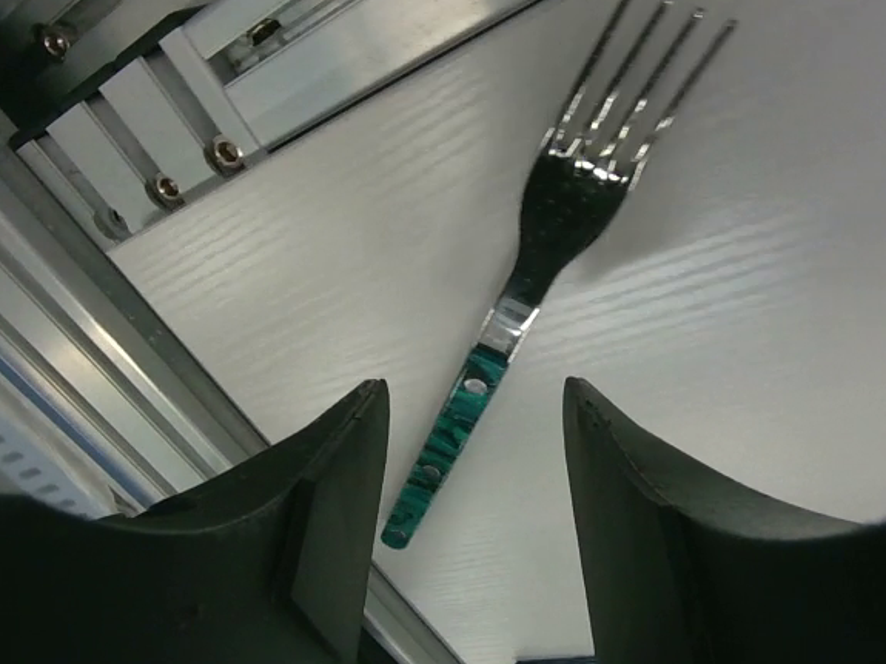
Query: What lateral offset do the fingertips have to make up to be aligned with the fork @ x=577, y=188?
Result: Close to 1.0 in right.
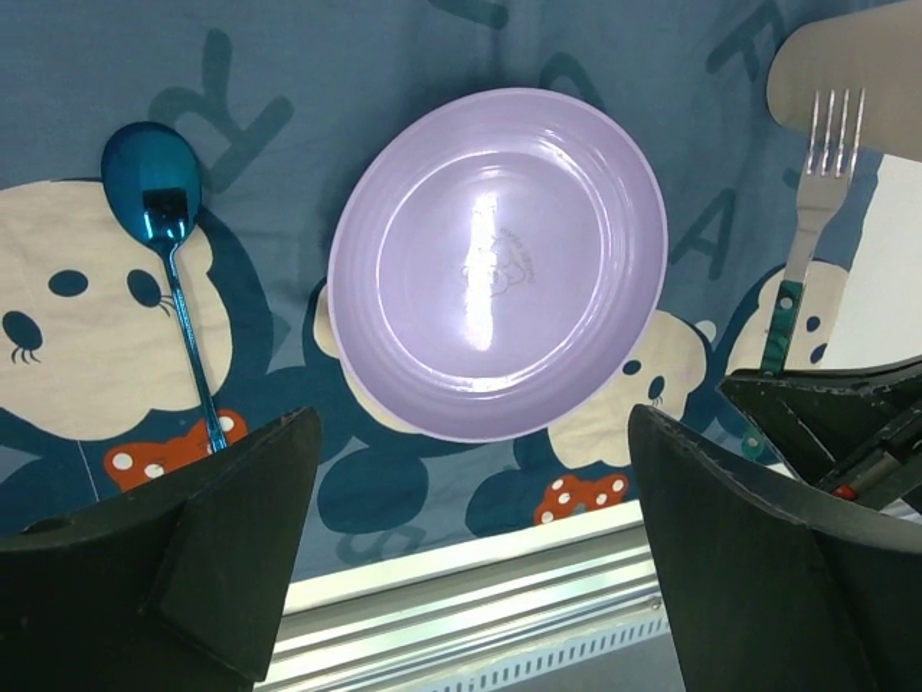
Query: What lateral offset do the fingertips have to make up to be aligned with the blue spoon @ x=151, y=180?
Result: Close to 5.7 in left.
